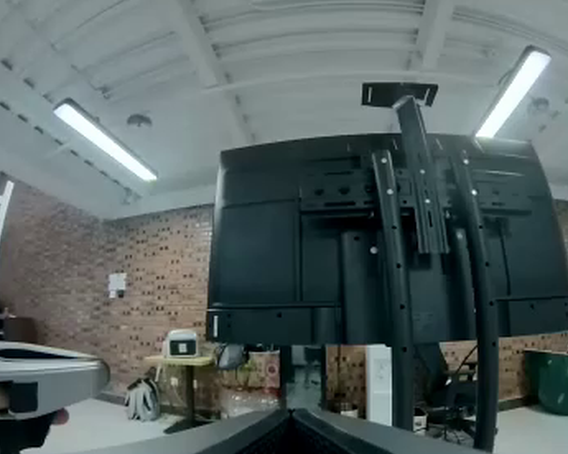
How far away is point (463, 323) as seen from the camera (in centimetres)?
50.6

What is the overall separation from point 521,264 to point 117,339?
3.615 meters

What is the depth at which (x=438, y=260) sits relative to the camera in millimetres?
582

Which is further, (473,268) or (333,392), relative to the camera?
(333,392)

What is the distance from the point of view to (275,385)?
1.734 m

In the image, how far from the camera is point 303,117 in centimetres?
235.8

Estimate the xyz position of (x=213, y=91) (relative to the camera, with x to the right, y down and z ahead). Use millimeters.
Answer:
(-515, -1021, 1795)

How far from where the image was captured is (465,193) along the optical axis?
1.791ft

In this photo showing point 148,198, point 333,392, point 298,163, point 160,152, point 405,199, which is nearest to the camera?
point 405,199

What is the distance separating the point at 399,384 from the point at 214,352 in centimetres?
195.5

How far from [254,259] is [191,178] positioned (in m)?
2.496

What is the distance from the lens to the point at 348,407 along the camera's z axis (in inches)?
67.00

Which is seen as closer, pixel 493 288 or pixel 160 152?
pixel 493 288

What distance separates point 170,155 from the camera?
2540 millimetres

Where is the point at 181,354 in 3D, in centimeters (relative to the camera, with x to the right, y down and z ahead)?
(-91.2, 107.4, 188.3)

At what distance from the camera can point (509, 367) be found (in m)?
1.725

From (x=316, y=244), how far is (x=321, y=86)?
1.816m

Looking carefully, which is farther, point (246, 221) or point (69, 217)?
point (69, 217)

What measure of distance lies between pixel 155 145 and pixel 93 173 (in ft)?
3.876

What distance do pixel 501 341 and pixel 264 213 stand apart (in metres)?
2.778

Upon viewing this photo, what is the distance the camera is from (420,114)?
0.705m

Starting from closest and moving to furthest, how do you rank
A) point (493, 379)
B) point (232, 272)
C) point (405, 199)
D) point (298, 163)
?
point (493, 379) < point (405, 199) < point (232, 272) < point (298, 163)

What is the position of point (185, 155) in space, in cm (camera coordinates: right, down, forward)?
(-101.7, -77.1, 255.9)
